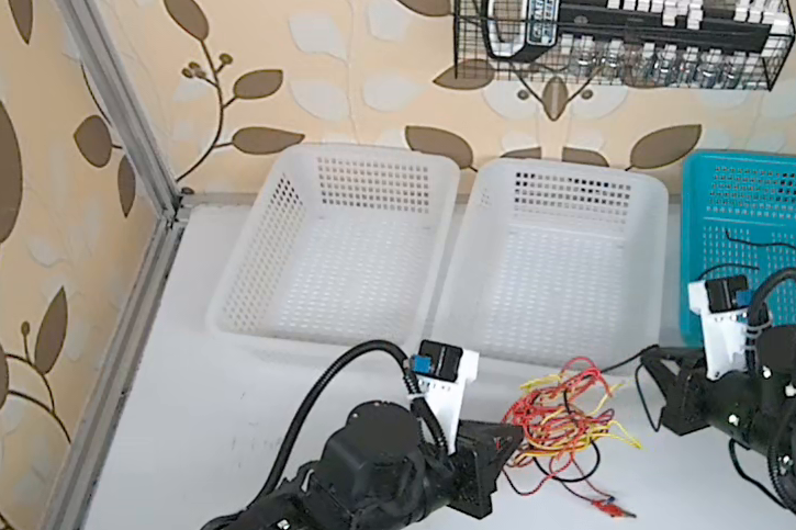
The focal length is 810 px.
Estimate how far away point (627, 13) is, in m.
0.844
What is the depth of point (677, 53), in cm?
88.3
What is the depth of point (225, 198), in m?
1.228
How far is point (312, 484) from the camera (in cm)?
60.1
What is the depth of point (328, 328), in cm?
107.9
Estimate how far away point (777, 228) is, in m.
1.184
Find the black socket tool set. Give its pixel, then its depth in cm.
(528, 13), 85.5 cm
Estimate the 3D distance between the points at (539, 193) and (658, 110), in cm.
20.3
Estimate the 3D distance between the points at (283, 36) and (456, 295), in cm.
40.7
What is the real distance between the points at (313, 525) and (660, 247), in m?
0.596
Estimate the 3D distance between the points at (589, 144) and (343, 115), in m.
0.355
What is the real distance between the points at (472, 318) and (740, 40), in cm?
47.5
